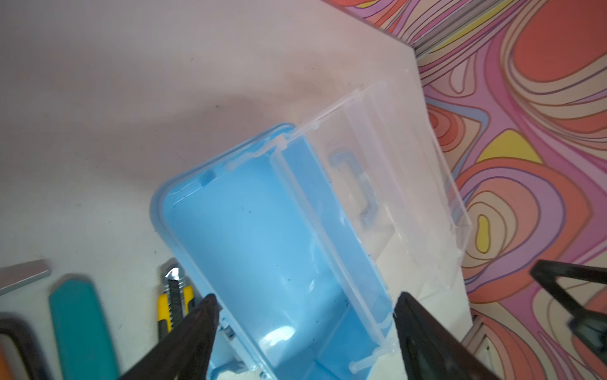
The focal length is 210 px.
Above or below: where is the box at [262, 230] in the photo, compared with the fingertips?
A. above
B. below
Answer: A.
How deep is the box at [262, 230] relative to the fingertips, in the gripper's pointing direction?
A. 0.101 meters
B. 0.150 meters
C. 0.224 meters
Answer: B.
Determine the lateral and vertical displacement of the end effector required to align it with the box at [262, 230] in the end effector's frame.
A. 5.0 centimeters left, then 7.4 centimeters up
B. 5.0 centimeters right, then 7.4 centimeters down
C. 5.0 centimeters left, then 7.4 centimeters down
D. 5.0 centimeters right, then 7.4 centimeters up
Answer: C.
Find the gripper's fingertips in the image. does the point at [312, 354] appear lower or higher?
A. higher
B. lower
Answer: B.
